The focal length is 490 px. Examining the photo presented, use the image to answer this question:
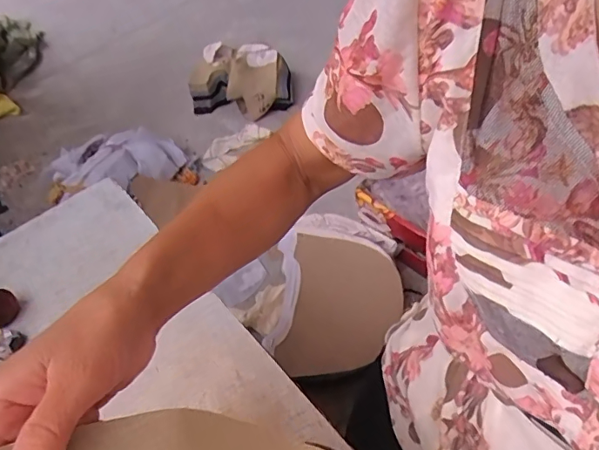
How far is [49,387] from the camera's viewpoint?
216mm

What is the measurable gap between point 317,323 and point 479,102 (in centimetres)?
62.5

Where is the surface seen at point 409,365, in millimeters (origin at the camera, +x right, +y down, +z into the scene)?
(101, 128, 450)

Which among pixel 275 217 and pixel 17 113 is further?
pixel 17 113

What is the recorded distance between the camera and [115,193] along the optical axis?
0.59 m

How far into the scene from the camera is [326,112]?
0.33m

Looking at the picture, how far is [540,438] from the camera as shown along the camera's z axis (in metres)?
0.34

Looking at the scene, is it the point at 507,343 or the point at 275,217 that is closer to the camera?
the point at 507,343

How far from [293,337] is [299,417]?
42.5 cm

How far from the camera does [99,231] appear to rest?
540mm

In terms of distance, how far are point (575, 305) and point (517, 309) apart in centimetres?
2.9

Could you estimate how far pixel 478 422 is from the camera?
1.255 feet

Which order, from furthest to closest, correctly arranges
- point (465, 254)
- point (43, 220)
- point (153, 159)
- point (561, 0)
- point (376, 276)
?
1. point (153, 159)
2. point (376, 276)
3. point (43, 220)
4. point (465, 254)
5. point (561, 0)

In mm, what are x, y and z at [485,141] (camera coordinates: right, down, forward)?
(89, -40, 236)

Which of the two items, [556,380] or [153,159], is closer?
[556,380]

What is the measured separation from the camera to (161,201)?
1.19 m

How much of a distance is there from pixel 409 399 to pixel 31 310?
0.37 m

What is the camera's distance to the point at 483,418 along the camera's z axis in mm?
373

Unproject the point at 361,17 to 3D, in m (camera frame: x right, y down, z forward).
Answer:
(0.035, -0.115, 0.274)

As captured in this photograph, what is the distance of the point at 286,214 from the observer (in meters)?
0.39

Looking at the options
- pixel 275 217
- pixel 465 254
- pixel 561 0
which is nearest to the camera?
pixel 561 0

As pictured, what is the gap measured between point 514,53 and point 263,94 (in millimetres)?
1117
